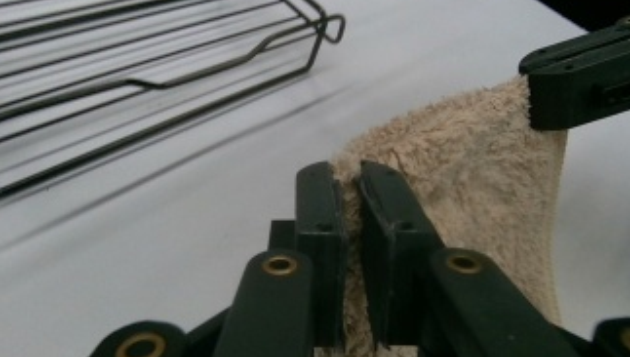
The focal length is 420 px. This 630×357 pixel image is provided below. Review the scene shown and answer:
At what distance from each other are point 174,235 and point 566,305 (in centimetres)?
20.3

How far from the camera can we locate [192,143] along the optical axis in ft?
0.75

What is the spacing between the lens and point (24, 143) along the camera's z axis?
203mm

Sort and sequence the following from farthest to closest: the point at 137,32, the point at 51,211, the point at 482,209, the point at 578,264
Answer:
the point at 137,32 → the point at 578,264 → the point at 51,211 → the point at 482,209

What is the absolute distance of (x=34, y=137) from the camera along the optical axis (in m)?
0.21

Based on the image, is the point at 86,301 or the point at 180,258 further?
the point at 180,258

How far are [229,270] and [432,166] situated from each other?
110mm

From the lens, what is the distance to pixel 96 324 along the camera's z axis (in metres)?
0.16

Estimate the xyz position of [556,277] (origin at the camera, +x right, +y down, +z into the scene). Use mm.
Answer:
(132, 54, 235)

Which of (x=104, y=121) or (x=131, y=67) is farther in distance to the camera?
(x=131, y=67)

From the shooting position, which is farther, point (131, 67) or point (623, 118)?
point (623, 118)

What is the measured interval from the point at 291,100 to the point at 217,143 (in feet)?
0.20

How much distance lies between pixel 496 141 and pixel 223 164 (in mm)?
136

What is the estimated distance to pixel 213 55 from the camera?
10.94 inches

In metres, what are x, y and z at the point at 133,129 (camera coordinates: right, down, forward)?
(-0.098, -0.026, 0.225)

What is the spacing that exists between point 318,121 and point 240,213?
0.09m

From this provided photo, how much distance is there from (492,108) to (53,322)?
0.588ft

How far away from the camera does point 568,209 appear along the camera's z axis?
27.1 centimetres

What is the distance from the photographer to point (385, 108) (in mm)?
289

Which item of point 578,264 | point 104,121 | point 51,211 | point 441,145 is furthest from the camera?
point 578,264

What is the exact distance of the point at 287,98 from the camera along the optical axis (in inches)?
10.65

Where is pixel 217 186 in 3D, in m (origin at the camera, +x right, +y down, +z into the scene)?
(-0.050, 0.004, 0.216)

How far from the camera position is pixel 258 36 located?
11.95 inches
